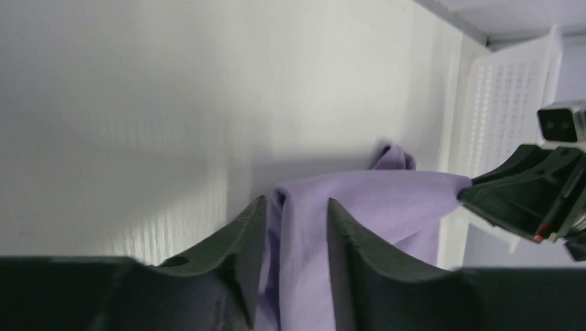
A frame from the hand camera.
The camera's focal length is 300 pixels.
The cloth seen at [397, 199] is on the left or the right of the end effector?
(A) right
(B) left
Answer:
(A)
